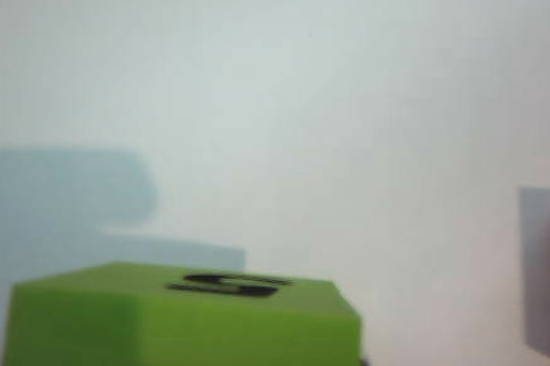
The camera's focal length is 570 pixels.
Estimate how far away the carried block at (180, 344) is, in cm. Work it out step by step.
True size: about 4.8 cm
Edge pixels: (5, 344), (360, 344)
Apparent size = 360 - 5 = 355 px
Depth = focal length * true size / apparent size = 570 * 4.8 / 355 = 7.7 cm
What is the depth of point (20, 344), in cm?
7.7
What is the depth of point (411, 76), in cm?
20.5
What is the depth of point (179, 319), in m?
0.07
